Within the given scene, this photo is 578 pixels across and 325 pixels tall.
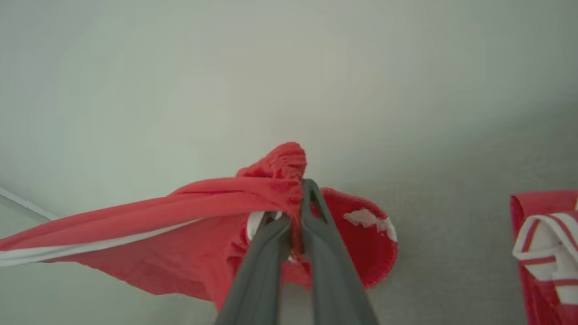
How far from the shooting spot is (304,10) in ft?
0.975

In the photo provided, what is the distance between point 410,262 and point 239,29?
0.330 meters

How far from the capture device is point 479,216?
20.5 centimetres

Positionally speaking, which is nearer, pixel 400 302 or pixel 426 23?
pixel 400 302

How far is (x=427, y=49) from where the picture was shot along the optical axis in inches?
11.98

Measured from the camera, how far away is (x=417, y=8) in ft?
0.912

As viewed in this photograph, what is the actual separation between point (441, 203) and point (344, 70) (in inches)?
8.15

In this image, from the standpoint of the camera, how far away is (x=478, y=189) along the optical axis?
22.0cm

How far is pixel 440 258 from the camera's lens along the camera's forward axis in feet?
0.661

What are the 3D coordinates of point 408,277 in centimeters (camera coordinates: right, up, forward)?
(10.0, -9.7, 20.8)

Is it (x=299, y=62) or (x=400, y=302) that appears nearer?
(x=400, y=302)

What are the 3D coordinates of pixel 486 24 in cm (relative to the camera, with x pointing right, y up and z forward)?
(22.2, 15.5, 27.7)

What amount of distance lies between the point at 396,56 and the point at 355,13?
0.245 ft

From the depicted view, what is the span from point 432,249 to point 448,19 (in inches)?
9.87

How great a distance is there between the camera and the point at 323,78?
35.4 centimetres

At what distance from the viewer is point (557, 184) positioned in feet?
0.615

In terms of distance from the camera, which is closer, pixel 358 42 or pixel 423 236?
pixel 423 236
